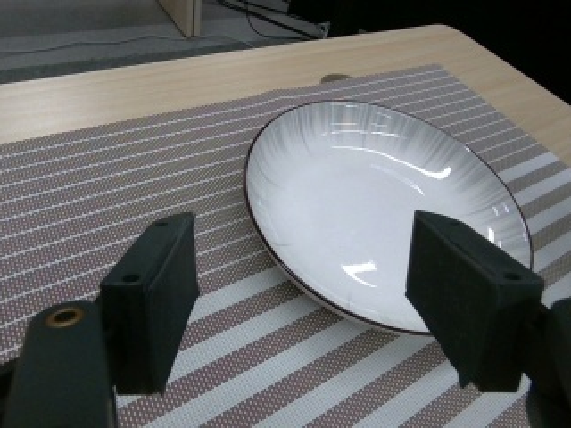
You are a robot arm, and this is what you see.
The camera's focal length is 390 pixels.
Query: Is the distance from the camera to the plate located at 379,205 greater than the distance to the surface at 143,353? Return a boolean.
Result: true
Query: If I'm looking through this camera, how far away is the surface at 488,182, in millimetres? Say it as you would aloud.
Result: two hundred seventy-three millimetres
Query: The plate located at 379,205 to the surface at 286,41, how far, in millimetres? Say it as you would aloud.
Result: one thousand six hundred sixty-five millimetres
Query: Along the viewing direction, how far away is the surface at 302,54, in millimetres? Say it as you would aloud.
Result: three hundred ninety-six millimetres
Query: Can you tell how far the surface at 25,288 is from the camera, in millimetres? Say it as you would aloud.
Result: one hundred ninety millimetres
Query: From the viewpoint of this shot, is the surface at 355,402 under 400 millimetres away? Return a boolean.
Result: true
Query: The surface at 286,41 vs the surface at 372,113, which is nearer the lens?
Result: the surface at 372,113
